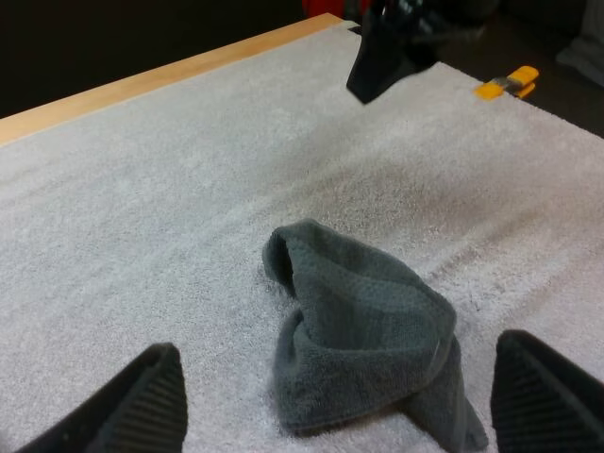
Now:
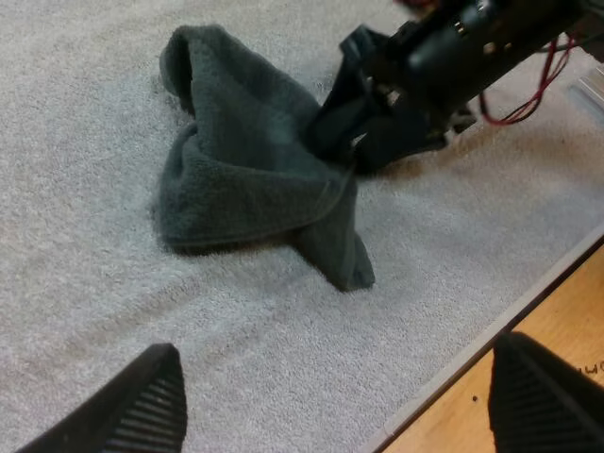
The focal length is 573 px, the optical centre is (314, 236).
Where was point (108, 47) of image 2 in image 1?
[213, 252]
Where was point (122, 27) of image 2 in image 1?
[223, 232]
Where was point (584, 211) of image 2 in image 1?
out of view
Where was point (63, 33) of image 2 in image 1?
[176, 246]
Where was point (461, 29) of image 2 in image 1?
moved
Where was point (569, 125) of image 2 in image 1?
out of view
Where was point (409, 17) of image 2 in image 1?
[473, 170]
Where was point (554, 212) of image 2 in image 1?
out of view
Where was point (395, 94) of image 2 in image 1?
moved
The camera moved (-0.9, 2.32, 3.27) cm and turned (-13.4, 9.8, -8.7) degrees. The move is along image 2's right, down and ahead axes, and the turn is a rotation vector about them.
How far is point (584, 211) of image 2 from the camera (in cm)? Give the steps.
Match in image 1: out of view, so can't triangulate
Depth ~ 48.9 cm
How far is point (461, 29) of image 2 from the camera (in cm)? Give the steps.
Match in image 1: it moved, so can't triangulate
Depth ~ 34.5 cm
